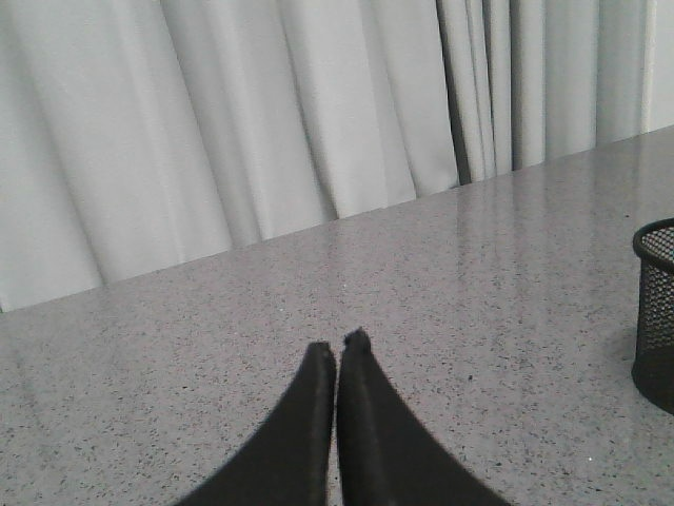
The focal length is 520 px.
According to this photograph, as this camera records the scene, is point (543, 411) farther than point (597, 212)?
No

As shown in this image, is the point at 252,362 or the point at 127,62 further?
the point at 127,62

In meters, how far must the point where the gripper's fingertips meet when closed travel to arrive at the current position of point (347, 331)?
0.335

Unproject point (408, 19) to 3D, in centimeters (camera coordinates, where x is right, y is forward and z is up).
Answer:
(9.7, 71.6, 29.1)

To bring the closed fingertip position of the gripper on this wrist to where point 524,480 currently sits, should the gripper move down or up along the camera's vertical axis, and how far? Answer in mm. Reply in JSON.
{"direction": "down", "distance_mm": 101}

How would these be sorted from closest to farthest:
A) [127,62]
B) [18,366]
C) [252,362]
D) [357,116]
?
[252,362] < [18,366] < [127,62] < [357,116]

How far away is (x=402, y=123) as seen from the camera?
2.509ft

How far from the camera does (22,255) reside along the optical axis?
0.554 meters

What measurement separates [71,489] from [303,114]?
19.54 inches

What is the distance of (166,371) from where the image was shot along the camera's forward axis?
0.426 m

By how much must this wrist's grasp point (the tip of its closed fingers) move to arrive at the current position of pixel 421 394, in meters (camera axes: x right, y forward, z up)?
(0.058, 0.242, -0.079)

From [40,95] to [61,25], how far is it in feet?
0.244

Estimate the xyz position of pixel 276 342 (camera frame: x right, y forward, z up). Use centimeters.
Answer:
(-5.3, 44.5, -9.4)

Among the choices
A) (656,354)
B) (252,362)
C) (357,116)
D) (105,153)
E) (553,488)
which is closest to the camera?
(553,488)

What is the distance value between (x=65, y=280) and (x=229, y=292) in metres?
0.192

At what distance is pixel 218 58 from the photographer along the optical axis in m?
0.595

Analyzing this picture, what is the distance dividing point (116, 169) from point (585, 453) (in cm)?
52.2

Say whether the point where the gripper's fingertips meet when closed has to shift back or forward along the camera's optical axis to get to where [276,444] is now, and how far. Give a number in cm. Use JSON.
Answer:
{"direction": "back", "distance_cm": 4.2}

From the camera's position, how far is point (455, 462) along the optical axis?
0.072 m

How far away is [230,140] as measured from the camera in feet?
2.090

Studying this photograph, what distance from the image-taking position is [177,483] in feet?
1.030

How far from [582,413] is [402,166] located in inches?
18.45

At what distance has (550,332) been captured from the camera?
406 mm

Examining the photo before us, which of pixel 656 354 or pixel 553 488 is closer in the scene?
pixel 553 488

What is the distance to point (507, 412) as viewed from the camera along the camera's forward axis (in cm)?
33.1

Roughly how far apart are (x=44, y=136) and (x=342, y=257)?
0.342m

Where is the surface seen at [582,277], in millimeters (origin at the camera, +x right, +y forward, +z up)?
(224, 478, -42)
